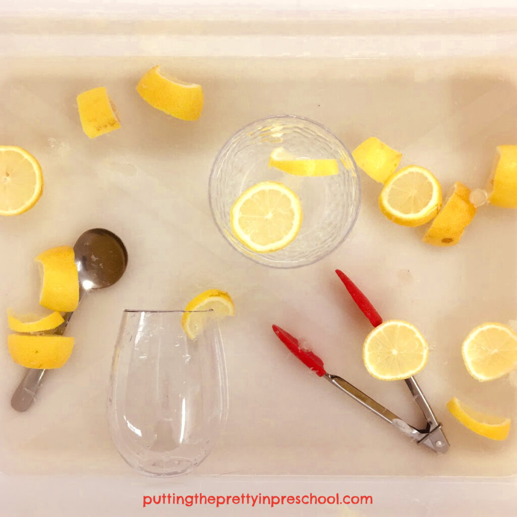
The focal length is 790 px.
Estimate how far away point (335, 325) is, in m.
0.663
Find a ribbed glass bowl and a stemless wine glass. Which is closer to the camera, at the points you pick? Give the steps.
Ribbed glass bowl: pixel (311, 192), depth ~ 66.2 cm
Stemless wine glass: pixel (165, 392), depth ~ 59.6 cm
Comparison: 59.6 < 66.2
Answer: stemless wine glass
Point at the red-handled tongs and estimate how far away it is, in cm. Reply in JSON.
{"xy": [318, 367], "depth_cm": 64.1}
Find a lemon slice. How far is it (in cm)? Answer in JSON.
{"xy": [266, 217], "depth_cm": 61.9}
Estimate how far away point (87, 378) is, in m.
0.661
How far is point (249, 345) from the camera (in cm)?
66.1
